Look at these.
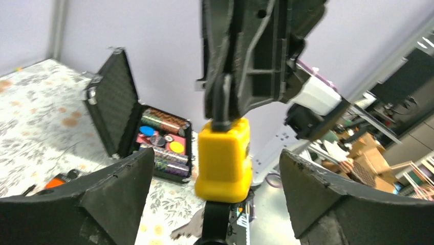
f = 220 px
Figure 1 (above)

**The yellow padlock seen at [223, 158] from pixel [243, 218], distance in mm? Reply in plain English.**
The straight-line distance between the yellow padlock seen at [223, 158] and pixel [243, 218] is 662 millimetres.

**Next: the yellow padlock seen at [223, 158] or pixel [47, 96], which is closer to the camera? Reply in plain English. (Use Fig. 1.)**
For the yellow padlock seen at [223, 158] versus pixel [47, 96], closer to the camera is the yellow padlock seen at [223, 158].

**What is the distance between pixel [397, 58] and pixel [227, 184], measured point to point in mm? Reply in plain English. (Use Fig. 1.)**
Measured in 3D, the distance from pixel [397, 58] to pixel [227, 184] is 889 millimetres.

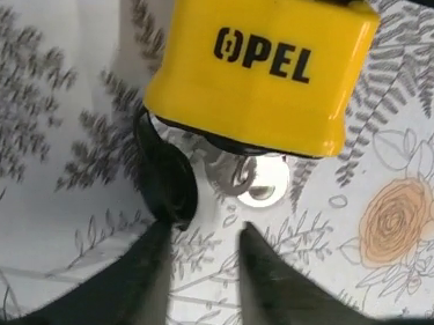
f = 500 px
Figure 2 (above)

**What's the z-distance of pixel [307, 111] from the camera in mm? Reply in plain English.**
The distance between the camera and pixel [307, 111] comes out to 112 millimetres.

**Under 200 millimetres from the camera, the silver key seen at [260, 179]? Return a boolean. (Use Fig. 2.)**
True

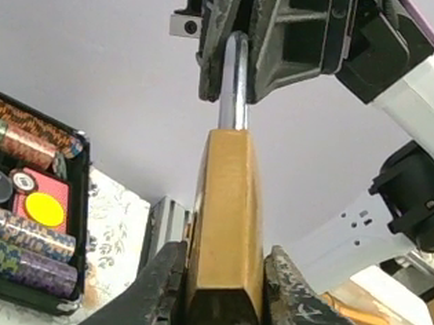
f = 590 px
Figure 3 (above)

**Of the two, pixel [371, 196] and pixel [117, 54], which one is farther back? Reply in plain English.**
Of pixel [371, 196] and pixel [117, 54], the camera is farther from pixel [117, 54].

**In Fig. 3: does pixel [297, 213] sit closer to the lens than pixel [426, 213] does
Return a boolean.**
False

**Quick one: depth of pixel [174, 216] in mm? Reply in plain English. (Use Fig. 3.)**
From where the picture was taken, pixel [174, 216] is about 944 millimetres away.

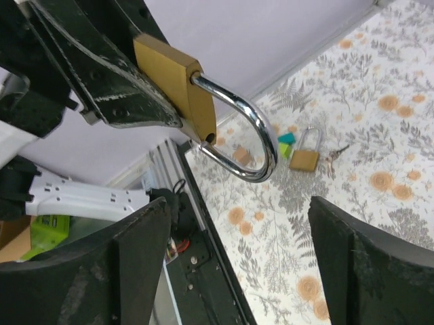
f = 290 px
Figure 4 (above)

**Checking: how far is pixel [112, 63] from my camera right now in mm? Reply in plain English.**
The range from the camera to pixel [112, 63] is 189 millimetres.

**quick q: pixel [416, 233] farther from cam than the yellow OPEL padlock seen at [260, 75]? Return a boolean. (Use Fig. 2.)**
True

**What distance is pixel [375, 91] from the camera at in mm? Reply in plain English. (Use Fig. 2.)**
By my estimate, pixel [375, 91] is 177 millimetres from the camera.

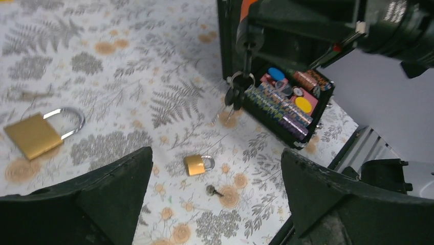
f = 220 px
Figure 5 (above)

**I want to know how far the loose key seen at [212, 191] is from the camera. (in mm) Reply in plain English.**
The distance between the lens and the loose key seen at [212, 191] is 403 millimetres.

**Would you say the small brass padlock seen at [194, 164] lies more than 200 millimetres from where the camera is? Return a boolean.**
True

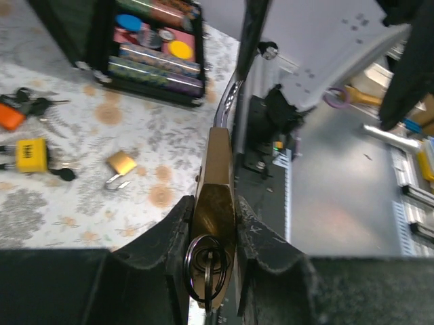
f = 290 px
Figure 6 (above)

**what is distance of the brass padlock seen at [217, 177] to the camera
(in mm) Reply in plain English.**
The distance from the camera to the brass padlock seen at [217, 177] is 102 millimetres.

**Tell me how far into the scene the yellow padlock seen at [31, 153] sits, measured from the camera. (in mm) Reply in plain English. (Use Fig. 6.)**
Relative to the camera, the yellow padlock seen at [31, 153] sits at a depth of 401 millimetres.

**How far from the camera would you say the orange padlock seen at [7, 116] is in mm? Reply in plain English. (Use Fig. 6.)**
From where the picture was taken, the orange padlock seen at [7, 116] is about 416 millimetres away.

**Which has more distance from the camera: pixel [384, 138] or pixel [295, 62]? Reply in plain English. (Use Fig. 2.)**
Depth comparison of pixel [295, 62] and pixel [384, 138]: the farther is pixel [384, 138].

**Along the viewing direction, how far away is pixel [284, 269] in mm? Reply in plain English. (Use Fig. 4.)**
The z-distance from the camera to pixel [284, 269] is 539 millimetres.

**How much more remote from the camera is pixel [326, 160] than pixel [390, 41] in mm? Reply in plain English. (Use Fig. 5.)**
From the camera, pixel [326, 160] is more distant than pixel [390, 41] by 344 millimetres.

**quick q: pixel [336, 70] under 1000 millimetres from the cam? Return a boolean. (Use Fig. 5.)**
True

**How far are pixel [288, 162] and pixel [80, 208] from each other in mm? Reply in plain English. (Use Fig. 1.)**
A string stretched from pixel [288, 162] to pixel [80, 208] would measure 103 millimetres.

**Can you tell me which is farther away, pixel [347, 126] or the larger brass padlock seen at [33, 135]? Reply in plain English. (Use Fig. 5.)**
Checking pixel [347, 126] against the larger brass padlock seen at [33, 135], the farther from the camera turns out to be pixel [347, 126].

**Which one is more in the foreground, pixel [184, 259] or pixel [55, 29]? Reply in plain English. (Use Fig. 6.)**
Measured from the camera, the closer of pixel [184, 259] and pixel [55, 29] is pixel [184, 259].

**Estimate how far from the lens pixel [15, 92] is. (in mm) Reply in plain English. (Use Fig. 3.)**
Looking through the camera, pixel [15, 92] is about 869 millimetres away.

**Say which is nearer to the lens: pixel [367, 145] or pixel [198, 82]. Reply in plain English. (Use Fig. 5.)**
Pixel [367, 145] and pixel [198, 82] differ in depth, and the closer of them is pixel [198, 82].

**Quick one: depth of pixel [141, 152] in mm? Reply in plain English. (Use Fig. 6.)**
The scene depth at pixel [141, 152] is 508 millimetres.

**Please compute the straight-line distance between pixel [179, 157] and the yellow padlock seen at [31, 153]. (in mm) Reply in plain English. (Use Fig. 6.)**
Measured point to point, pixel [179, 157] and the yellow padlock seen at [31, 153] are 234 millimetres apart.

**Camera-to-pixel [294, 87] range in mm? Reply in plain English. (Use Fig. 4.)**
The camera sees pixel [294, 87] at a depth of 745 millimetres.

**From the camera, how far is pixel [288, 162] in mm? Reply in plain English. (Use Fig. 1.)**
Pixel [288, 162] has a depth from the camera of 127 millimetres.

